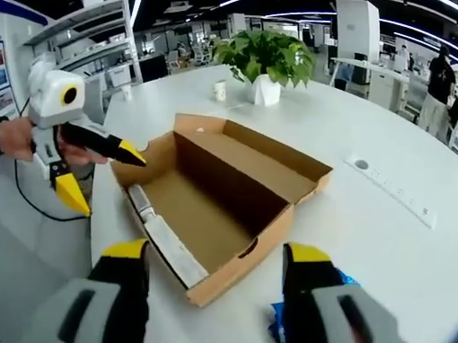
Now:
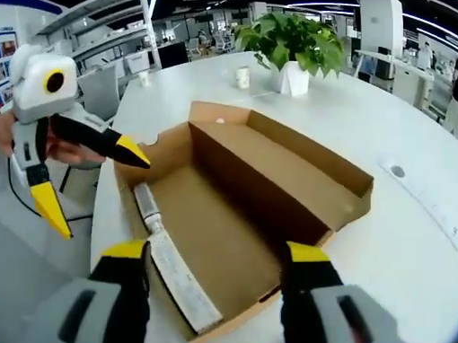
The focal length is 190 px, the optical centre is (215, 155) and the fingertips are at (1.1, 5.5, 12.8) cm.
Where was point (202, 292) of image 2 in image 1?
[193, 259]
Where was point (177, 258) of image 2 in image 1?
[171, 235]
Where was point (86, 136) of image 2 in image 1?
[93, 141]
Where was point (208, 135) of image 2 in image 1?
[191, 141]
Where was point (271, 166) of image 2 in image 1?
[244, 164]
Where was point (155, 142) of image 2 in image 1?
[146, 148]
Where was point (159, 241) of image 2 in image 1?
[154, 225]
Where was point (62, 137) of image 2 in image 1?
[69, 142]
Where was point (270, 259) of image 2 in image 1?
[249, 239]
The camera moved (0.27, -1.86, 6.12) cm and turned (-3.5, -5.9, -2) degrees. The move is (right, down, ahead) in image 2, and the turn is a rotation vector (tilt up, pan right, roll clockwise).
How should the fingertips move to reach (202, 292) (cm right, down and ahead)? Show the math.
Match in image 1: (193, 259)
Lens distortion: too large to triangulate
Depth ≈ 13.5 cm
Right of the camera ≈ -1.1 cm
Down from the camera ≈ 12.1 cm
Offset = (right, down, depth) - fingertips = (-1.1, 12.1, 13.5) - (1.1, 5.5, 12.8) = (-2.2, 6.6, 0.7) cm
Between the fingers? no
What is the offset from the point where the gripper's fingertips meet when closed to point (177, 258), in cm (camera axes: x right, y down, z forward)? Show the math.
Match in image 1: (171, 235)
Lens distortion: too large to triangulate
Depth ≈ 16.5 cm
Right of the camera ≈ -3.8 cm
Down from the camera ≈ 10.2 cm
Offset = (right, down, depth) - fingertips = (-3.8, 10.2, 16.5) - (1.1, 5.5, 12.8) = (-4.9, 4.7, 3.7) cm
Between the fingers? no
